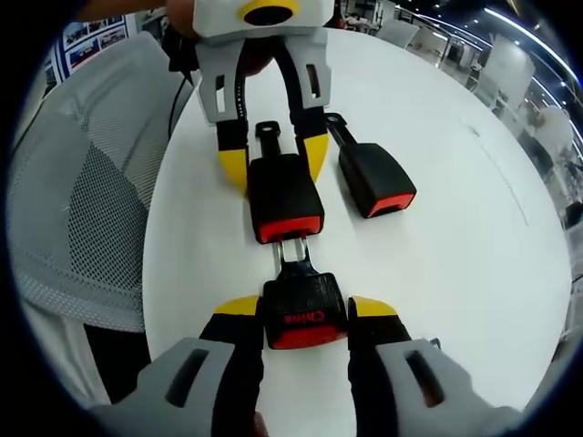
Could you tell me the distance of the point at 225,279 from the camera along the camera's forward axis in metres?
0.131

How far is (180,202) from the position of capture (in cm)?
16.2

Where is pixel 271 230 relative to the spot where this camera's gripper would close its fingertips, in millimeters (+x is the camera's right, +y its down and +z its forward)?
(-21, -53, 7)

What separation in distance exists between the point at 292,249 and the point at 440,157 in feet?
0.816

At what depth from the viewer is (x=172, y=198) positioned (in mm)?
163

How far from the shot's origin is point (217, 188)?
6.71 inches

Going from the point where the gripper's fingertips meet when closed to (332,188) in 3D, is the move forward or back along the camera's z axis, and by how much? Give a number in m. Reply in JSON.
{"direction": "forward", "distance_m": 0.049}

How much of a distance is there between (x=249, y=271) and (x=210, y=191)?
0.282 ft

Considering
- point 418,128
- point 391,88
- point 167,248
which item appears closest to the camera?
point 167,248

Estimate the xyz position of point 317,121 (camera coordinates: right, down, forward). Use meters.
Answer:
(0.017, -0.078, 0.140)

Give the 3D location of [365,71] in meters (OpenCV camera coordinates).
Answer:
(0.161, -0.342, 0.330)

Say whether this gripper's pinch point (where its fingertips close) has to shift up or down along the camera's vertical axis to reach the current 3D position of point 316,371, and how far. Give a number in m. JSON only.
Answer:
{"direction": "down", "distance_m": 0.043}

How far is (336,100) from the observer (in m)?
0.253

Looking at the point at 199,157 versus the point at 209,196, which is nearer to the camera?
the point at 209,196

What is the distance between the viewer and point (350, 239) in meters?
0.151

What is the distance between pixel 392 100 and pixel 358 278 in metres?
0.317

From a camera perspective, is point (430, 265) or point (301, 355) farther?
point (430, 265)

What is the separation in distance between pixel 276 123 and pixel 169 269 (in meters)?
0.190

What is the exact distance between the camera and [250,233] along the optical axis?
0.493ft

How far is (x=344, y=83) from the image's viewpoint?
0.289 metres

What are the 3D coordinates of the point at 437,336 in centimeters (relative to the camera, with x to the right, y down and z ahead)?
(12.1, 10.1, 10.8)

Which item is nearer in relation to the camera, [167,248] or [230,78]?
[230,78]

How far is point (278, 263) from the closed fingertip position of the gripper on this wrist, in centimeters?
3.6

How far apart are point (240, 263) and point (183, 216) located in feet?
0.239

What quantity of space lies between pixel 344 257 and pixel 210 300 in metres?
0.106

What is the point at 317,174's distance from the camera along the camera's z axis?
0.549 ft

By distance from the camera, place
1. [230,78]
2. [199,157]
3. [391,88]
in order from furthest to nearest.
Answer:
[391,88]
[199,157]
[230,78]
